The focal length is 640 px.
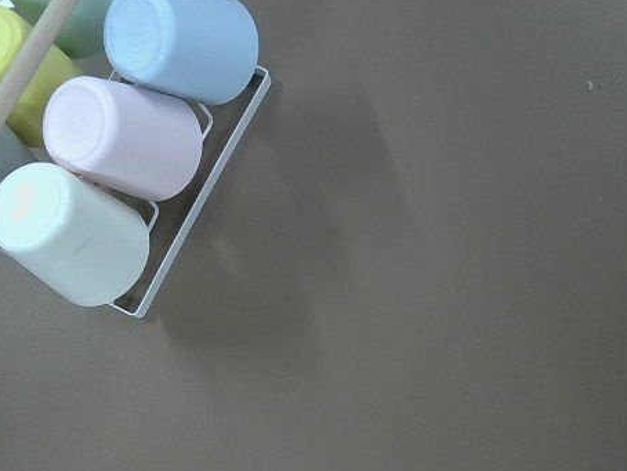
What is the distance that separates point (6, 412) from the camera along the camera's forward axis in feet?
1.61

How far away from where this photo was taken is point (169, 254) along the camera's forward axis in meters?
0.50

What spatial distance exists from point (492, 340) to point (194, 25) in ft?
0.95

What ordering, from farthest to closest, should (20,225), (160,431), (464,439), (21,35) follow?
(160,431)
(464,439)
(21,35)
(20,225)

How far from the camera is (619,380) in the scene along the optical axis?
441 millimetres

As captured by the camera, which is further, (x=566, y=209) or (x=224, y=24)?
(x=566, y=209)

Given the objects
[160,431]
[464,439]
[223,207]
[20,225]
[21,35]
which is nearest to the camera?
[20,225]

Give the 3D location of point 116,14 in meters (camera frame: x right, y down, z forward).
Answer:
(-0.121, -0.136, 0.398)

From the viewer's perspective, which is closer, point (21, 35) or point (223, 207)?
point (21, 35)

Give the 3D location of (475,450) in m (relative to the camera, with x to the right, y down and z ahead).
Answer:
(0.111, 0.147, 0.439)

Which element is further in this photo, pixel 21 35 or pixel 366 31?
pixel 366 31

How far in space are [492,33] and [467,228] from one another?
0.16 metres

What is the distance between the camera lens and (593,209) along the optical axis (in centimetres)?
47.6

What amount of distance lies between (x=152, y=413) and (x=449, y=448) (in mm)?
219

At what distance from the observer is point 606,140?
48.9 cm

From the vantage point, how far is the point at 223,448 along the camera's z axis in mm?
462

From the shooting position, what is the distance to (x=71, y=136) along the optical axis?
0.38m

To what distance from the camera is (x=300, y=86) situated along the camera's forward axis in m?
0.54

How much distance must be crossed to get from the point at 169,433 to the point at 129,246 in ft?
0.51

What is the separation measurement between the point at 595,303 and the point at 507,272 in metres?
0.06

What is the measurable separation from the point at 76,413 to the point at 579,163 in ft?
1.39

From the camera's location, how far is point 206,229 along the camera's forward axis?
1.683ft

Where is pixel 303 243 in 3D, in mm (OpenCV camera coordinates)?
(-8, 7, 498)
